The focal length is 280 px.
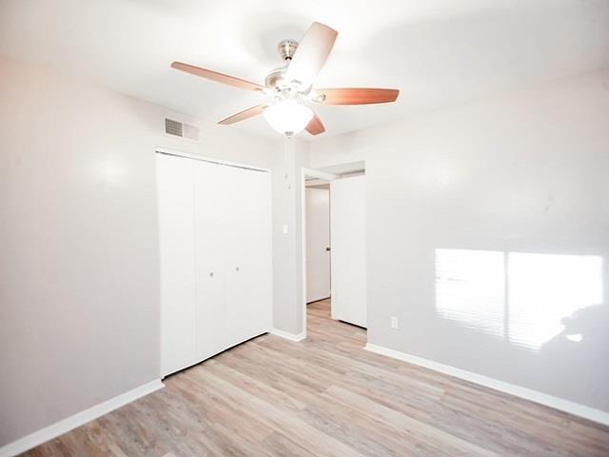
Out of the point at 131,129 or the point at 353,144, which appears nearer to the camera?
the point at 131,129

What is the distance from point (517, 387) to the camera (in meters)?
2.27

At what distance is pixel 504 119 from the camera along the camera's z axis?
7.54 ft

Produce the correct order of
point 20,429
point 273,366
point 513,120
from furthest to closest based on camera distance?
point 273,366, point 513,120, point 20,429

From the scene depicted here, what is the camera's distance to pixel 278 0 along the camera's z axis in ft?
4.36

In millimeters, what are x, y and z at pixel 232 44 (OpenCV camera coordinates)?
(-412, -1057, 1636)

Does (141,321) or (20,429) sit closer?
(20,429)

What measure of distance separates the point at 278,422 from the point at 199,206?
1.96 m

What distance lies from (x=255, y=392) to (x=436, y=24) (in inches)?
110

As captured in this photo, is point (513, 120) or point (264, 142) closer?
point (513, 120)

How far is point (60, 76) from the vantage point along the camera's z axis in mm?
1938

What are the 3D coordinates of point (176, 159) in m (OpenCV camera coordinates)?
(-1.17, -0.63, 2.61)

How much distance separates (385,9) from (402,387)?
2.63 metres

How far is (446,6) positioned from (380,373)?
271 cm

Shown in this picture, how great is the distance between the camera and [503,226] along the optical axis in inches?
91.2

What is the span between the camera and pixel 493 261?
237 centimetres

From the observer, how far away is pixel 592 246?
1.99m

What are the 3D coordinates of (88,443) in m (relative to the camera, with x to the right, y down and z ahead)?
(-1.38, 1.38, 1.83)

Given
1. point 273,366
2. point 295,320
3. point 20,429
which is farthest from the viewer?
point 295,320

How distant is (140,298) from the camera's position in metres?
2.34

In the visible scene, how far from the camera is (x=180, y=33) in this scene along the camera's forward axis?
5.08 feet

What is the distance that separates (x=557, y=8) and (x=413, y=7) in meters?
0.71

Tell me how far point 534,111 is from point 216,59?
7.72ft
